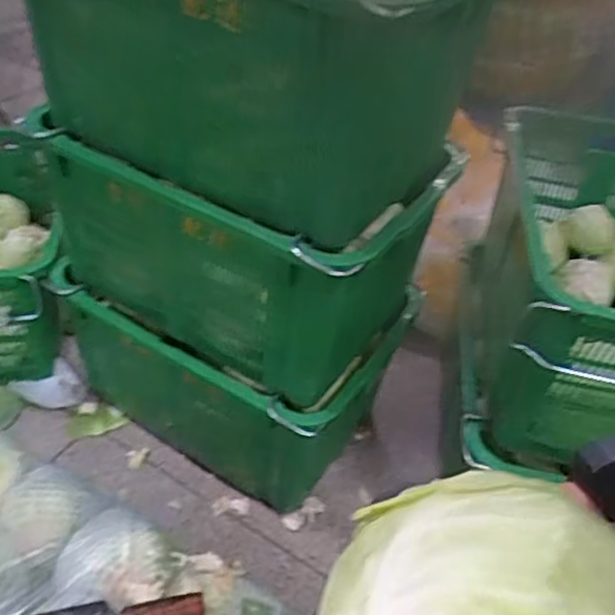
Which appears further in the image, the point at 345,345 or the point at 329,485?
the point at 329,485

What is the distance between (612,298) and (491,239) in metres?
0.29

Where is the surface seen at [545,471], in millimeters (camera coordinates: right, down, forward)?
(404, 278, 1140)

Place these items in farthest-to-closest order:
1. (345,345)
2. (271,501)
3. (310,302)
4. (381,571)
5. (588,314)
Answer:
1. (271,501)
2. (345,345)
3. (310,302)
4. (588,314)
5. (381,571)

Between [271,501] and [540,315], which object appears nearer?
[540,315]

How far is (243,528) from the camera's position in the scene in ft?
4.46

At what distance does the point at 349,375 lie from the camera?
1233mm

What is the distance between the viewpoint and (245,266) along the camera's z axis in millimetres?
1045

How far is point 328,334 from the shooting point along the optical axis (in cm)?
125.2

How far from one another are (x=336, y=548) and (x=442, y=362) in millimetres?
631

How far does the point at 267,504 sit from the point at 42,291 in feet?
2.14

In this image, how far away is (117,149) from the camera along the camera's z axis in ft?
3.32

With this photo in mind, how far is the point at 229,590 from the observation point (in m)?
0.85

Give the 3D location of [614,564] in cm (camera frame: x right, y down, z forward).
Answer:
(11.0, 9.2, 24.4)

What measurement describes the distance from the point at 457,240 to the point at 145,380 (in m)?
0.97

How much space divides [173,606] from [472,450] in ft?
1.95

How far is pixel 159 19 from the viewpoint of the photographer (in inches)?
30.59

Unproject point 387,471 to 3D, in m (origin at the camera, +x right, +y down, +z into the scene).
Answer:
(0.187, 0.385, 1.564)

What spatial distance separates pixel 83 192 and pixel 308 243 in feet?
1.39

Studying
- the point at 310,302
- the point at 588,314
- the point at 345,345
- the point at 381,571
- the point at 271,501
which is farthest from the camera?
the point at 271,501

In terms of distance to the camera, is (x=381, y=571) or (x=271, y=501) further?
(x=271, y=501)

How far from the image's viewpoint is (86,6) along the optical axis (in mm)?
829

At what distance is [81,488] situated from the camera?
94.0 centimetres
